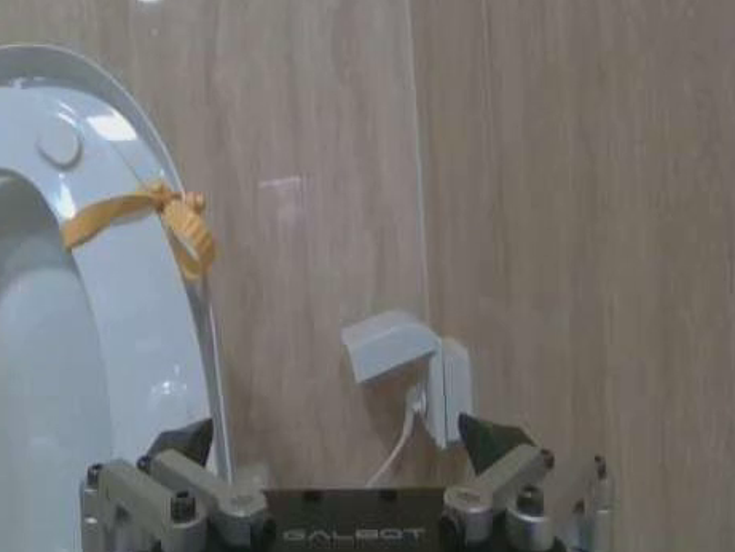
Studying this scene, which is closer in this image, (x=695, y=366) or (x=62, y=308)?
(x=695, y=366)

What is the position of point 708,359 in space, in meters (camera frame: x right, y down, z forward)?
(0.211, 0.039, 0.339)

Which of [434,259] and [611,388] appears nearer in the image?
[611,388]

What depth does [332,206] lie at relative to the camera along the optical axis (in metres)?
0.748

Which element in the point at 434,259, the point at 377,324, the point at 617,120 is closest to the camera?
the point at 617,120

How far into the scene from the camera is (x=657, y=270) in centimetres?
37.7

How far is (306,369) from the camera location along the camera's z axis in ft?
2.405

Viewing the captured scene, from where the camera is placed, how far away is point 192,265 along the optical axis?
391 millimetres

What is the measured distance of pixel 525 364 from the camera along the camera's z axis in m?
0.573

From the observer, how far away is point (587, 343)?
0.463 meters

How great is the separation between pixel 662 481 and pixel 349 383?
0.429m

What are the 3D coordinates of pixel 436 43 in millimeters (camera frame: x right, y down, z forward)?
(96, -250, 748)

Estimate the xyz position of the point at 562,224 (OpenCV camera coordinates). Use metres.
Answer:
(0.176, -0.036, 0.489)

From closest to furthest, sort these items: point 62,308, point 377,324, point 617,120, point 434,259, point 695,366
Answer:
1. point 695,366
2. point 617,120
3. point 62,308
4. point 377,324
5. point 434,259

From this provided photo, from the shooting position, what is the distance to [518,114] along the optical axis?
1.814 feet

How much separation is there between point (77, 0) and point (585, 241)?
2.275 ft

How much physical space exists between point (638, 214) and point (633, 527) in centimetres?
18.3

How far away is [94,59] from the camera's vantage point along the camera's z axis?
692 millimetres

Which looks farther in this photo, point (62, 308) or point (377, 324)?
point (377, 324)

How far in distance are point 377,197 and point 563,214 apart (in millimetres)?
323

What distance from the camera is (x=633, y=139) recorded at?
0.391 m

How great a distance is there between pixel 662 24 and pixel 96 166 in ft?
1.412

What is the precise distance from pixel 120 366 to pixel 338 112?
1.523 ft
